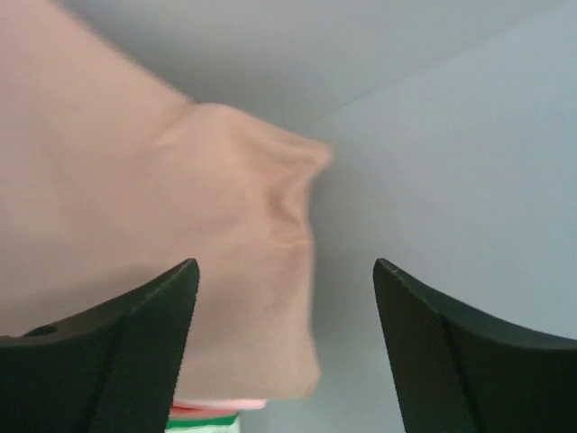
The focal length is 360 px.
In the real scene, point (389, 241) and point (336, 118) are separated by 5.7 in, point to point.
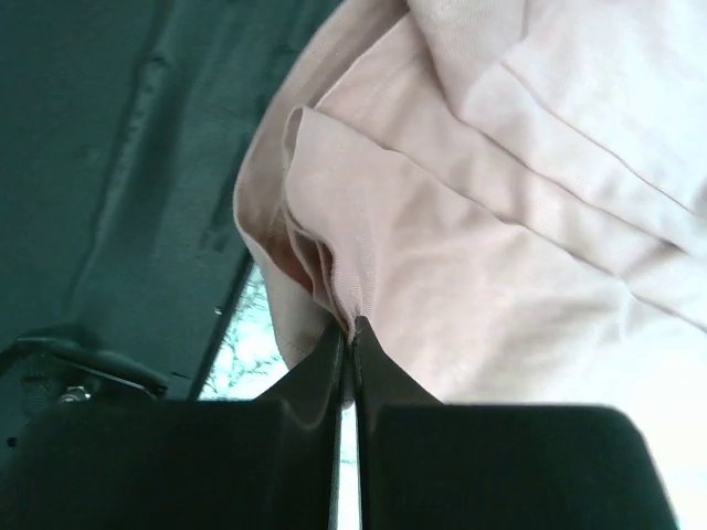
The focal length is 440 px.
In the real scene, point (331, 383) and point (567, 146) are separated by 6.3 in, point to point.
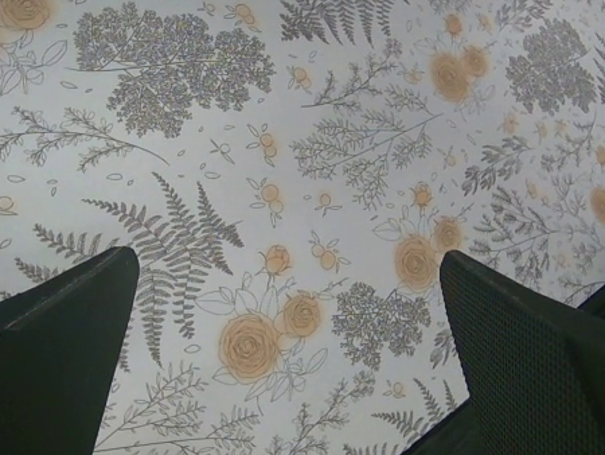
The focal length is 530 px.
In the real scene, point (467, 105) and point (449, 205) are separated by 3.8 in, point to point.
